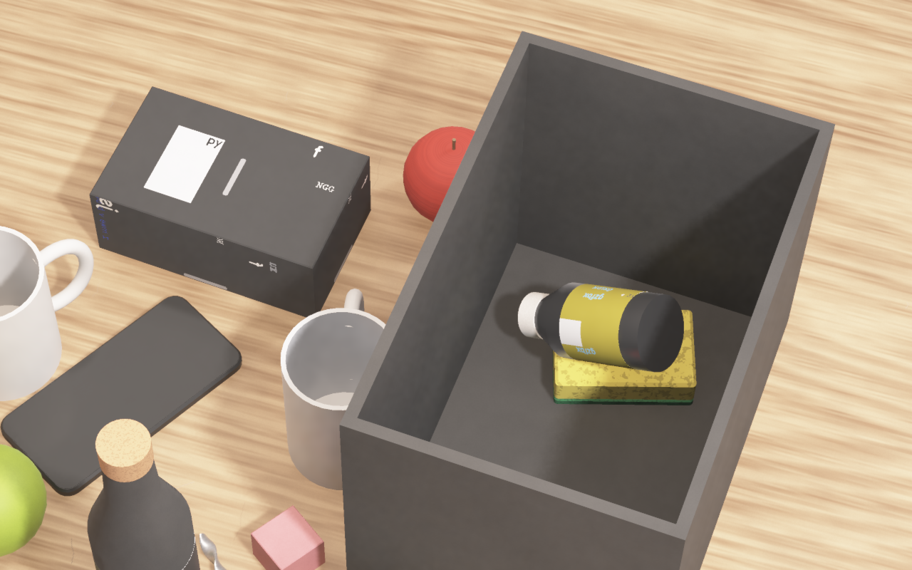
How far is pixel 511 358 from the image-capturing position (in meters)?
1.617

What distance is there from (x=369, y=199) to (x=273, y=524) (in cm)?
26.5

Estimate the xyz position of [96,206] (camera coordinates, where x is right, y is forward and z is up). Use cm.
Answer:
(-24.0, 162.1, 5.2)

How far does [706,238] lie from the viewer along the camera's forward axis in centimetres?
158.4

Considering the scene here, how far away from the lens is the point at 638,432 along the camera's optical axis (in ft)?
5.208

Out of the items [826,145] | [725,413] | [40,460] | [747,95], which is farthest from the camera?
[747,95]

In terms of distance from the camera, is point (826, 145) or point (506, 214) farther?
point (506, 214)

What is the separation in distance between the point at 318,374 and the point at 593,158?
226 millimetres

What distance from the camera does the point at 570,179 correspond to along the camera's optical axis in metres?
1.586

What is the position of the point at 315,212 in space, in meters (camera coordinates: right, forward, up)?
(-0.093, 1.605, 0.048)

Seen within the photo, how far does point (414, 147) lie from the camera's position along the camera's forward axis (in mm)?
1655

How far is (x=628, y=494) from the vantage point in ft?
5.124

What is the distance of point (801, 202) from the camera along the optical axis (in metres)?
1.424

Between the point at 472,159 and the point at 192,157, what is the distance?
267 millimetres

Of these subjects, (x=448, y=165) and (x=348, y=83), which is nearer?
(x=448, y=165)

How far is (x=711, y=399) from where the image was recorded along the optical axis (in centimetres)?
160.2

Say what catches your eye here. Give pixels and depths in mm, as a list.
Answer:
- bottle (606, 325): 1527 mm

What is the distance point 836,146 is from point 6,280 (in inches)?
23.14
